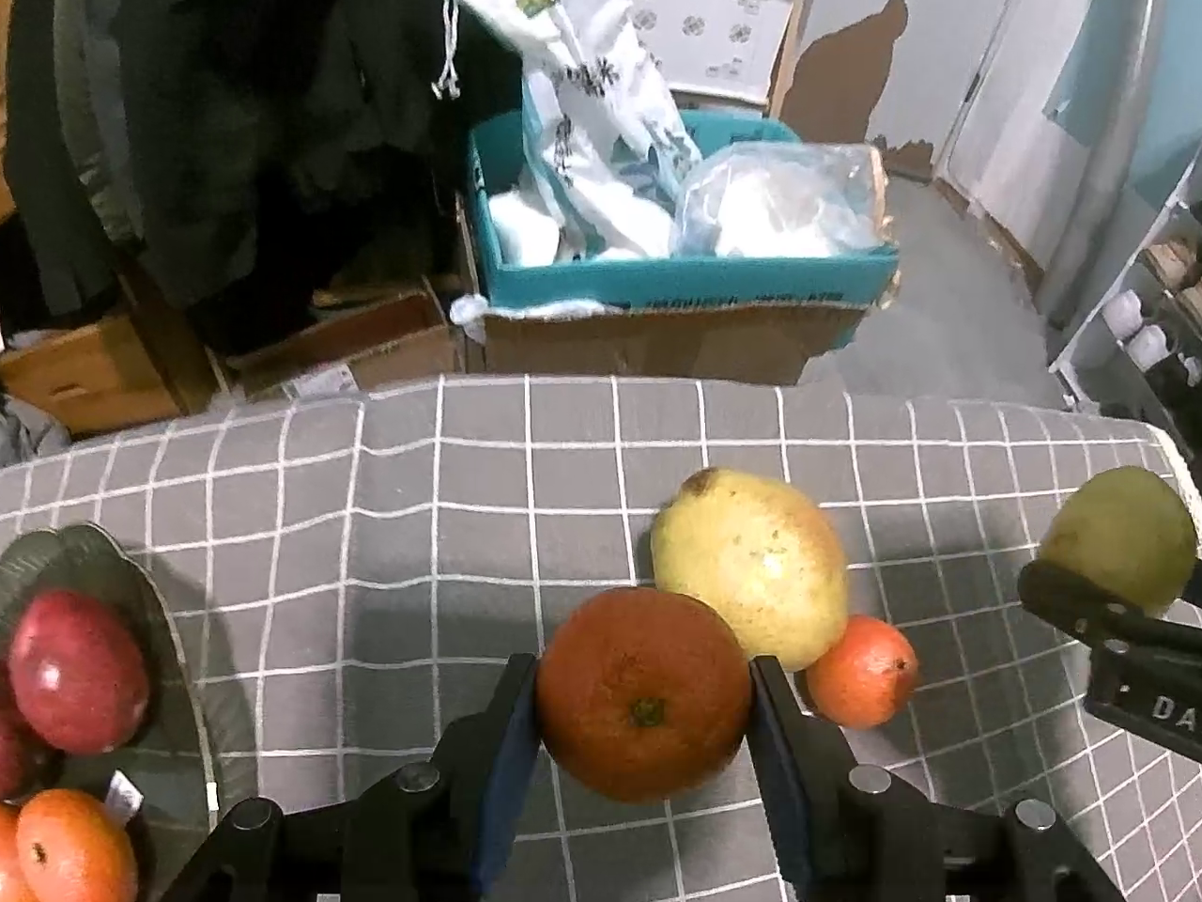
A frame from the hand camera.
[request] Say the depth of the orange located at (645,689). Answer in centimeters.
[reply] Approx. 9.5 cm
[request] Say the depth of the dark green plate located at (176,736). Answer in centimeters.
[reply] Approx. 17.3 cm
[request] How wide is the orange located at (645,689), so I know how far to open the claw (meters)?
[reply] Approx. 0.040 m
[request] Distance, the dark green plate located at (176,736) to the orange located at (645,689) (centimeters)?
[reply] Approx. 22.2 cm
